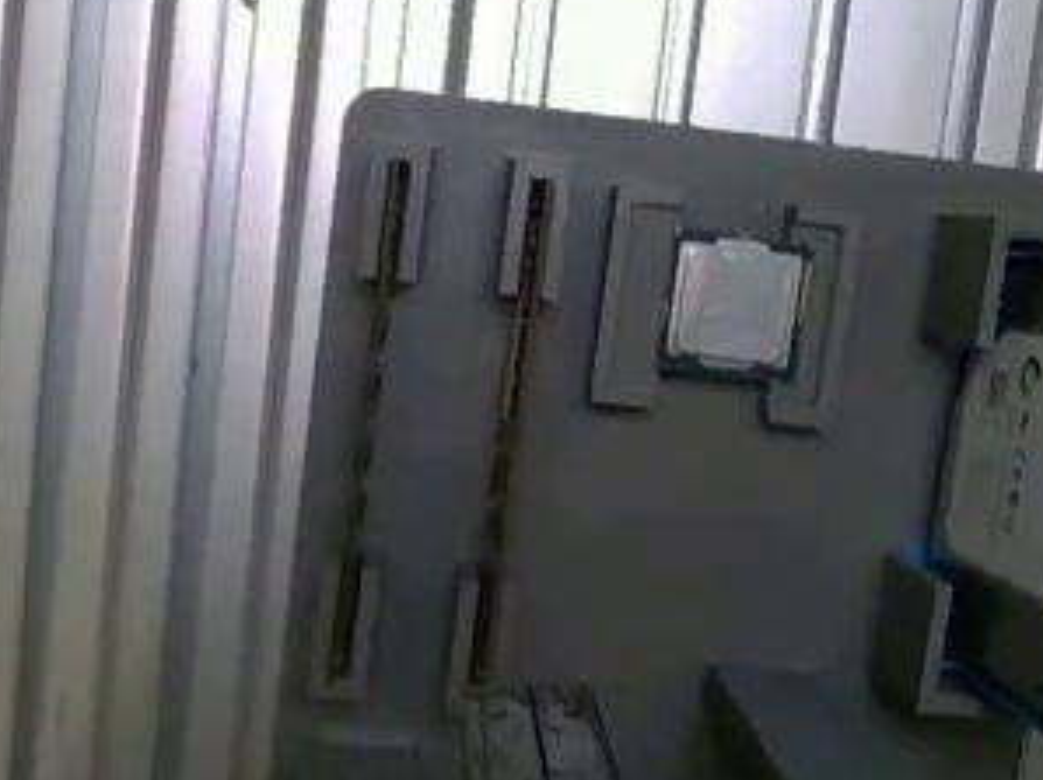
width (the square silver processor chip @ (740, 288)) - 33 mm
range to the square silver processor chip @ (740, 288) - 358 mm
